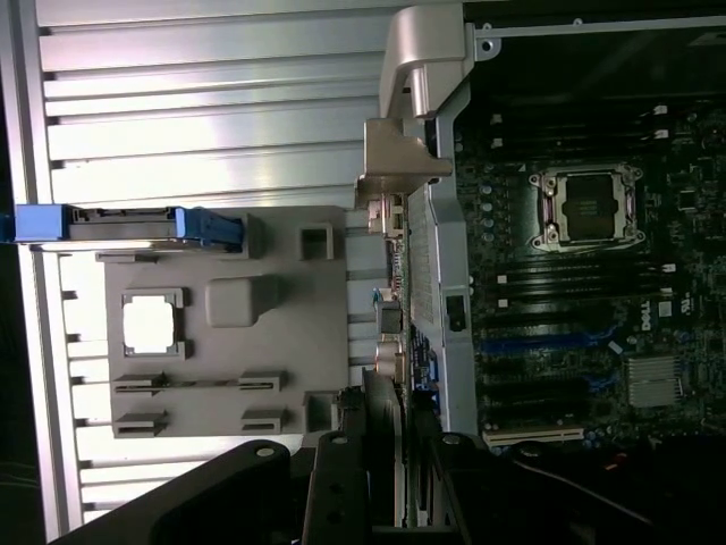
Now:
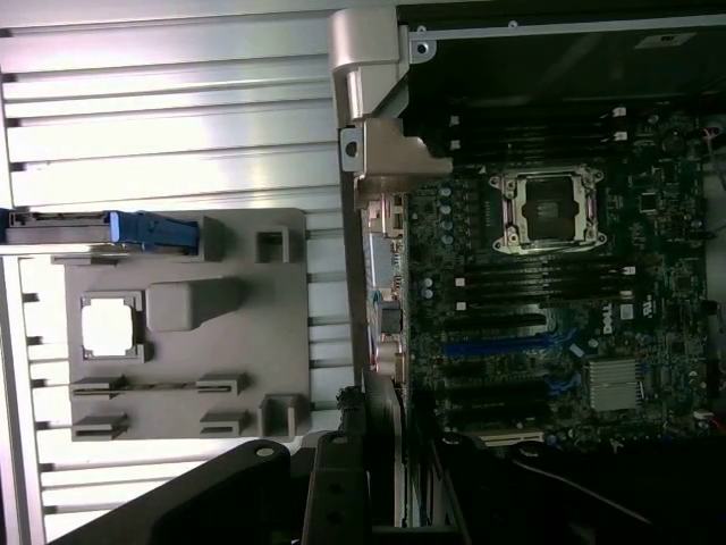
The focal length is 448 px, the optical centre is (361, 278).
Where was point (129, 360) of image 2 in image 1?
[170, 357]
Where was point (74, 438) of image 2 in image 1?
[116, 435]
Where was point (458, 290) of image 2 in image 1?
[499, 287]
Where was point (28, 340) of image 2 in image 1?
[68, 337]
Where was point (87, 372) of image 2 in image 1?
[127, 370]
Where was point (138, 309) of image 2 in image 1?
[179, 306]
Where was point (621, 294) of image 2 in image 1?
[661, 291]
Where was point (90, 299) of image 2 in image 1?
[131, 296]
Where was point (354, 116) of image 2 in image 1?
[417, 113]
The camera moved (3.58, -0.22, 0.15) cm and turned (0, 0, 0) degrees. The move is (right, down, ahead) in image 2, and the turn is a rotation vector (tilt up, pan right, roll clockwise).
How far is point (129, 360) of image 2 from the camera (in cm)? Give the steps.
Match in image 1: (170, 357)
Lens distortion: small
With the camera's turn undone = (170, 357) rotated by (0, 0, 0) degrees = (170, 357)
Shift in x = 170 - 129 = 41 px
Pixels from centre = 170 - 361 = -191 px
Depth = (focal length * move right - pixels from centre * move ahead) / shift = (448 * 3.58 - (-191) * 0.15) / 41 = (1603.84 - (-28.65)) / 41 = 1632.49 / 41 = 39.8 cm
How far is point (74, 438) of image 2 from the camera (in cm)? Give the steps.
Match in image 1: (116, 435)
Lens distortion: small
With the camera's turn undone = (116, 435) rotated by (0, 0, 0) degrees = (116, 435)
Shift in x = 116 - 74 = 42 px
Pixels from centre = 116 - 361 = -245 px
Depth = (focal length * move right - pixels from centre * move ahead) / shift = (448 * 3.58 - (-245) * 0.15) / 42 = (1603.84 - (-36.75)) / 42 = 1640.59 / 42 = 39.1 cm
